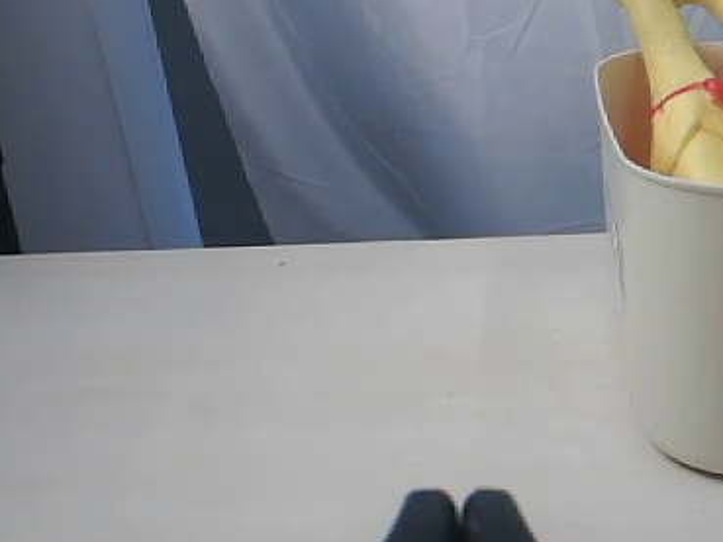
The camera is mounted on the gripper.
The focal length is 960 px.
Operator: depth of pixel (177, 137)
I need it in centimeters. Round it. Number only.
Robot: 107
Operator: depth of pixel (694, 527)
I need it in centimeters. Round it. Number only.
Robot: 39
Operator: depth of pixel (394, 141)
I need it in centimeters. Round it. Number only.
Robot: 91
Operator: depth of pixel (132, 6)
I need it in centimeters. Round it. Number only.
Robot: 103
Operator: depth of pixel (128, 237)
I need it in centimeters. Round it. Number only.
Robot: 119
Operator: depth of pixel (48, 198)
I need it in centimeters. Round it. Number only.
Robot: 119
